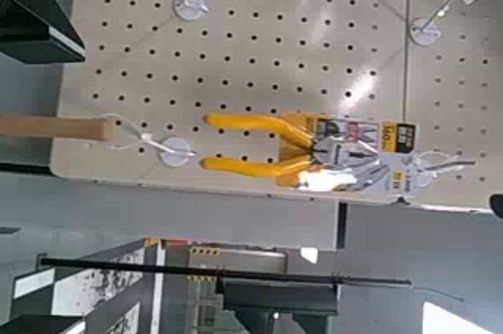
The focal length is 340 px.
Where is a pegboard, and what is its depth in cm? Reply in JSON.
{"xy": [294, 55], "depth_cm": 40.2}
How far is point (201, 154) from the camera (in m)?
0.39
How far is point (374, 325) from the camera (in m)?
2.60
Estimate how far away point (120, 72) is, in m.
0.39
